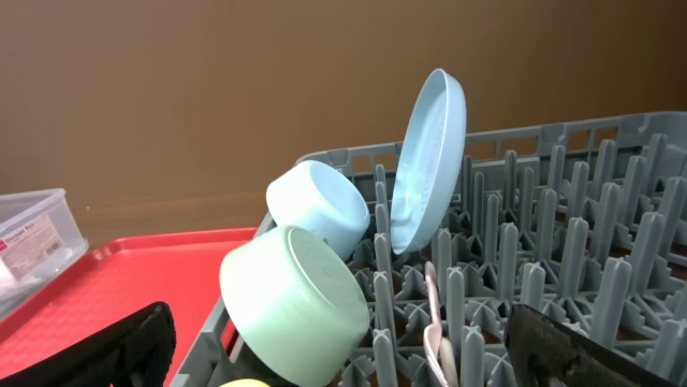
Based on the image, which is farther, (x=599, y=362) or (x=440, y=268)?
(x=440, y=268)

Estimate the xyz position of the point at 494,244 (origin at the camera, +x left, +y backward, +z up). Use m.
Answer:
(-0.158, -0.355, -0.053)

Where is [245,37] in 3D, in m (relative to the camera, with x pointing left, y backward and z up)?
(0.152, -0.554, 0.249)

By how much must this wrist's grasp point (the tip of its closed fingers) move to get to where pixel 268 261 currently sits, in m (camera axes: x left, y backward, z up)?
(0.046, -0.129, -0.010)

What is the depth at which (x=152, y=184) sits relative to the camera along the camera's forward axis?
2.255 ft

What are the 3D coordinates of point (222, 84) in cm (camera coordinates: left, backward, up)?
(19.9, -59.0, 18.4)

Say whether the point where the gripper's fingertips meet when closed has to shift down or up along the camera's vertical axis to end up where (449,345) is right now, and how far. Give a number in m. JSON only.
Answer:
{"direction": "down", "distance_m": 0.080}

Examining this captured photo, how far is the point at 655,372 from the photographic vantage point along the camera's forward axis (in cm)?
22.9

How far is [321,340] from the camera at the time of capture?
21.2 cm

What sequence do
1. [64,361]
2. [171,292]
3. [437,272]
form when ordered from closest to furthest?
[64,361] < [437,272] < [171,292]

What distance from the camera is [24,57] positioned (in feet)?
1.970

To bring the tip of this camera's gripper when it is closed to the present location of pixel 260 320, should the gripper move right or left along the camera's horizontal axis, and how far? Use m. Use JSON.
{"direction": "left", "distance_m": 0.047}

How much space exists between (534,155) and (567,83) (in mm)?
174

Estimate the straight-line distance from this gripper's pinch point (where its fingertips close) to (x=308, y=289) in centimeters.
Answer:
12.2

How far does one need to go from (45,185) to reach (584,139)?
96.7 centimetres

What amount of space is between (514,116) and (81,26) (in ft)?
2.403

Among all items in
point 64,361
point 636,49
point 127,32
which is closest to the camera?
point 64,361

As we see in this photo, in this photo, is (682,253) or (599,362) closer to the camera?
(599,362)

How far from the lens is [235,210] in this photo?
611 mm

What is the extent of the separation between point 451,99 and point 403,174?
17.0 centimetres

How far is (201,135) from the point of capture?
0.634 metres

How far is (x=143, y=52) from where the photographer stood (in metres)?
0.579

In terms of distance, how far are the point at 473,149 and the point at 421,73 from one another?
0.528ft

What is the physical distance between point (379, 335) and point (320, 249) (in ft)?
0.288

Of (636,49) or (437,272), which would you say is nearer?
(437,272)

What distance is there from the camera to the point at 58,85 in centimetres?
61.7

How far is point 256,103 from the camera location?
0.599 m
